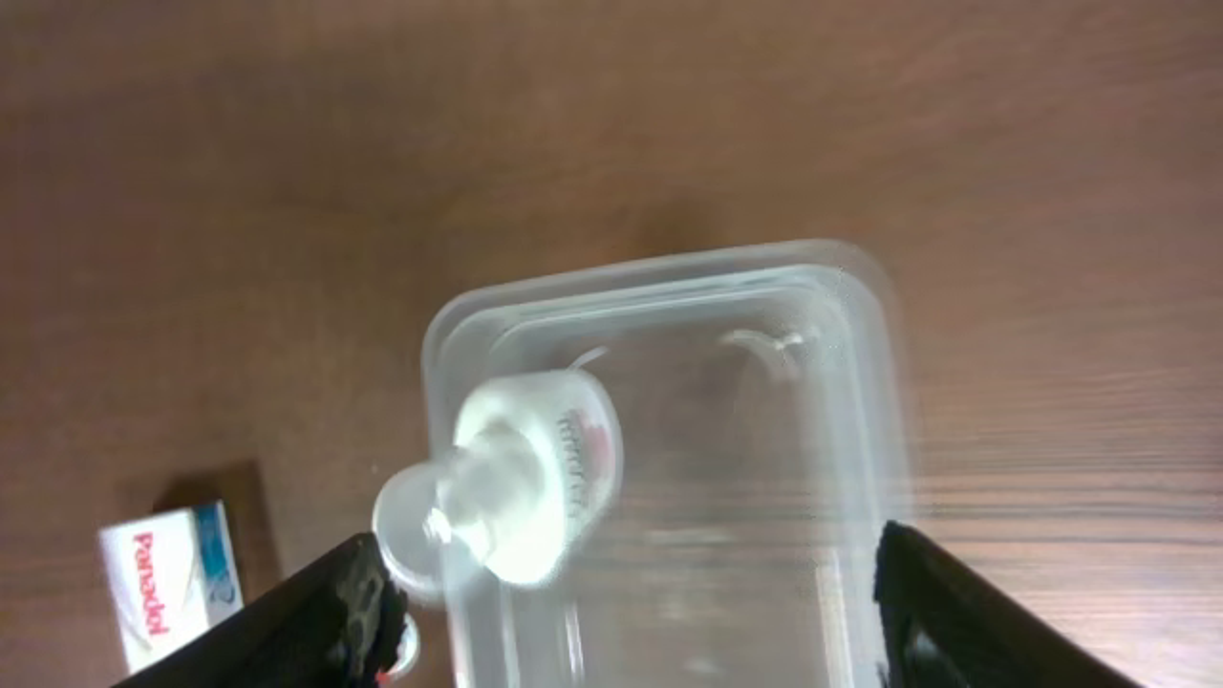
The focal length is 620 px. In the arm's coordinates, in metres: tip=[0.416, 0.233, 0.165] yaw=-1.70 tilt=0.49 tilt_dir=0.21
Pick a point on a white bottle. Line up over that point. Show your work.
White bottle: at (493, 507)
Going straight down, the gripper lands at: (680, 434)
Gap right in the picture ≈ -0.039 m
Gap up in the picture ≈ -0.005 m
Picture right, in the arm's axes = (cos(yaw), sin(yaw)) = (cos(-1.70), sin(-1.70)) = (-0.129, -0.992)
Picture up, in the arm's axes = (-sin(yaw), cos(yaw)) = (0.992, -0.129)
Move = gap right × picture right + gap up × picture up = -0.039 × (-0.129, -0.992) + (-0.005) × (0.992, -0.129) = (0.000, 0.039) m
Goal = tip + move = (0.416, 0.233) + (0.000, 0.039) = (0.416, 0.272) m
Length of the move = √(0.000² + 0.039²) = 0.039 m
Lined up before the move (within 0.02 m)? 0.039 ≥ 0.02, so no
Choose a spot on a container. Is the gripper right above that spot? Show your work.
Container: at (708, 593)
Going straight down, the gripper lands at: (680, 434)
Gap right in the picture ≈ 0.012 m
Gap up in the picture ≈ -0.070 m
Picture right, in the arm's axes = (cos(yaw), sin(yaw)) = (cos(-1.70), sin(-1.70)) = (-0.129, -0.992)
Picture up, in the arm's axes = (-sin(yaw), cos(yaw)) = (0.992, -0.129)
Move = gap right × picture right + gap up × picture up = 0.012 × (-0.129, -0.992) + (-0.070) × (0.992, -0.129) = (-0.071, -0.003) m
Goal = tip + move = (0.416, 0.233) + (-0.071, -0.003) = (0.345, 0.230) m
Length of the move = √((-0.071)² + (-0.003)²) = 0.071 m
Lined up (within 0.02 m)? 0.071 ≥ 0.02, so no
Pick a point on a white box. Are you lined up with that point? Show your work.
White box: at (167, 553)
Going straight down, the gripper lands at: (680, 434)
Gap right in the picture ≈ -0.239 m
Gap up in the picture ≈ -0.061 m
Picture right, in the arm's axes = (cos(yaw), sin(yaw)) = (cos(-1.70), sin(-1.70)) = (-0.129, -0.992)
Picture up, in the arm's axes = (-sin(yaw), cos(yaw)) = (0.992, -0.129)
Move = gap right × picture right + gap up × picture up = -0.239 × (-0.129, -0.992) + (-0.061) × (0.992, -0.129) = (-0.030, 0.245) m
Goal = tip + move = (0.416, 0.233) + (-0.030, 0.245) = (0.386, 0.478) m
Length of the move = √((-0.030)² + 0.245²) = 0.247 m
Lined up (within 0.02 m)? 0.247 ≥ 0.02, so no
